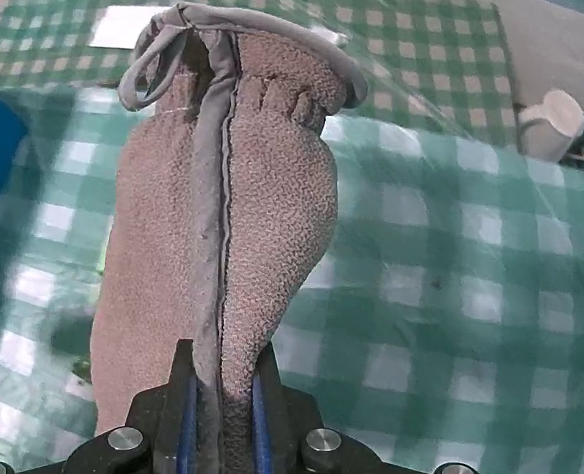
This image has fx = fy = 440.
When you look at this photo, can you tell me which of the two, the taupe fleece mitt at (241, 182) or the green checked tablecloth at (492, 282), is positioned farther away from the camera that took it? green checked tablecloth
distance from the green checked tablecloth at (492, 282) to point (155, 372)? (Unit: millimeters) No need to be exact. Just the number. 273
Depth estimate for point (293, 171), please. (Unit: millimeters) No need to be exact. Just the number. 117
Tell me how far into the scene point (257, 358) sits, measured from the camera. (Unit: millimeters) No need to be exact. Just the number. 108
Which one is more in the foreground, point (217, 446) or the white mug at (553, 124)? point (217, 446)
Pick the farther one: point (248, 154) or point (217, 1). point (217, 1)
